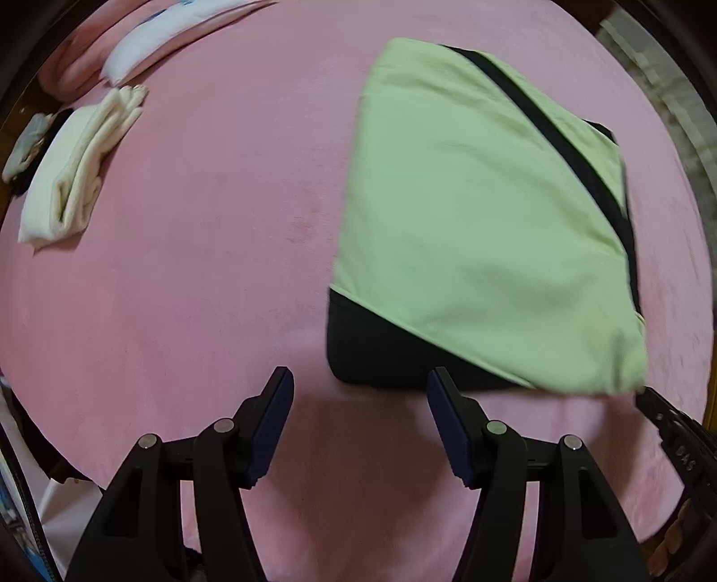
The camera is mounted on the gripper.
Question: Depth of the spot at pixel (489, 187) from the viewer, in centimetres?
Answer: Approx. 19.2 centimetres

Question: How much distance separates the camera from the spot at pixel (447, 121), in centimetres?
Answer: Approx. 20.6 centimetres

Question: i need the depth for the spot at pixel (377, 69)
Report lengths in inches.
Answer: Approx. 8.9 inches

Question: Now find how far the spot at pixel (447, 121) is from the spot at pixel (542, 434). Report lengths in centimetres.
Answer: Approx. 28.1 centimetres

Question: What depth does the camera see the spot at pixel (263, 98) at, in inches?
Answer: Approx. 9.2 inches

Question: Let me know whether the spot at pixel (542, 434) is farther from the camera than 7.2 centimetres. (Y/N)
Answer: Y

